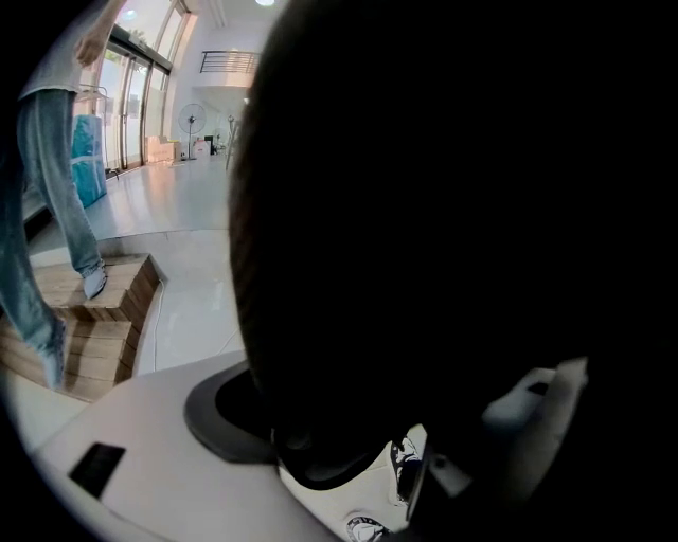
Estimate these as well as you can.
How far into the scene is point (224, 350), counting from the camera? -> 483mm
